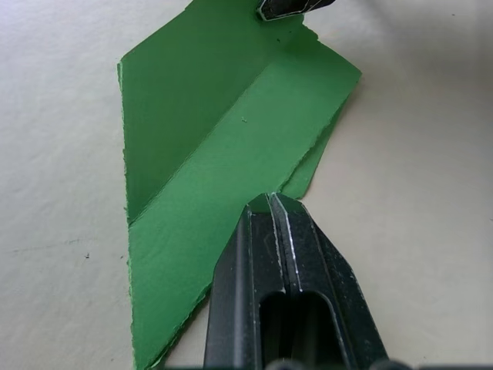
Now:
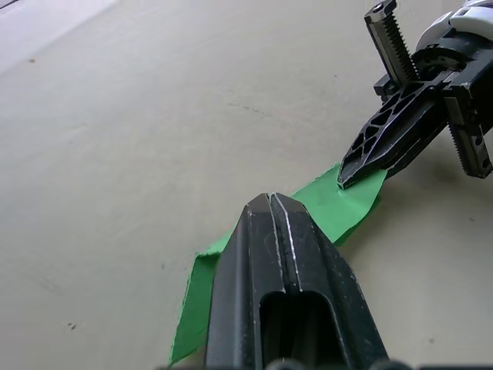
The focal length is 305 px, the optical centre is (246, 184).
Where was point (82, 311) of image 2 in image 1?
out of view
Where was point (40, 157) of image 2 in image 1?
out of view
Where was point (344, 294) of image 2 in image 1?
on the gripper
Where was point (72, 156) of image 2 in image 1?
out of view
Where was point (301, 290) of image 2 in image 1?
on the gripper
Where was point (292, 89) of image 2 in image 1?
out of view
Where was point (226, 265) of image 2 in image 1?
on the gripper
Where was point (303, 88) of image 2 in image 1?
out of view
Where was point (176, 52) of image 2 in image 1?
out of view
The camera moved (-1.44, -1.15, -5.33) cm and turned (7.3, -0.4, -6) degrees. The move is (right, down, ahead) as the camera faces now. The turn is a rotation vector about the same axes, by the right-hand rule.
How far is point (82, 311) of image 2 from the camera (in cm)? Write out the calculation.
Match in image 1: out of view, so can't triangulate
Depth by eye ≈ 12.3 cm
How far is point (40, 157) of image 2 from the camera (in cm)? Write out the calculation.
Match in image 1: out of view, so can't triangulate
Depth by eye ≈ 16.0 cm
